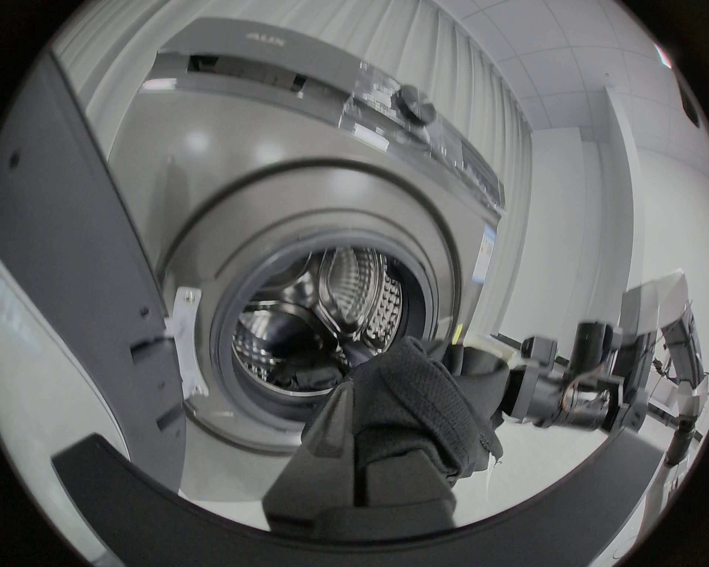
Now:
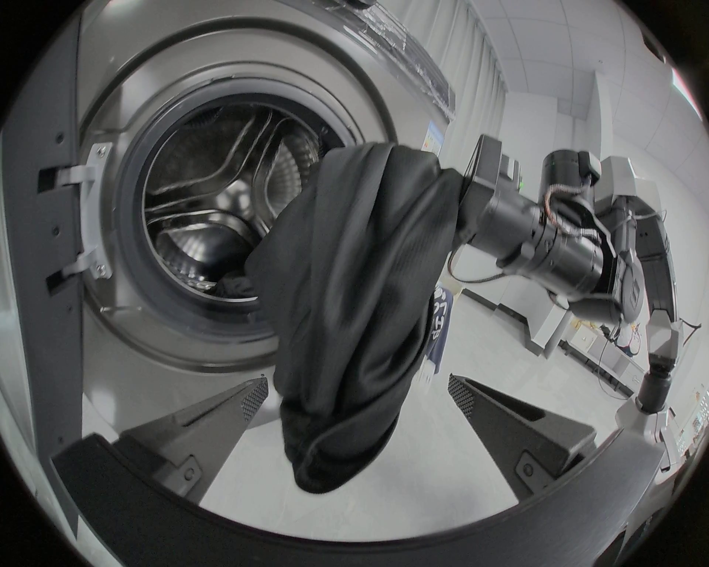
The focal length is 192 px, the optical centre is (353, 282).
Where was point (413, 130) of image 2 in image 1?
[471, 240]
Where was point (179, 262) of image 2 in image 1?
[249, 342]
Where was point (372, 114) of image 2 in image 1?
[437, 238]
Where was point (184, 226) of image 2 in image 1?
[253, 311]
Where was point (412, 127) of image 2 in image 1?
[470, 238]
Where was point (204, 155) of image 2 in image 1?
hidden
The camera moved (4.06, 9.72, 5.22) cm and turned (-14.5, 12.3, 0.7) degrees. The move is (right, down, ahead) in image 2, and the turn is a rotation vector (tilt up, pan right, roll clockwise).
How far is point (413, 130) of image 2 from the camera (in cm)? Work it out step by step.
Same point in image 1: (471, 240)
Lens distortion: too large to triangulate
Estimated depth ≈ 25.6 cm
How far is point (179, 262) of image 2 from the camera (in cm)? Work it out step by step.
Same point in image 1: (249, 342)
Lens distortion: too large to triangulate
Estimated depth ≈ 36.7 cm
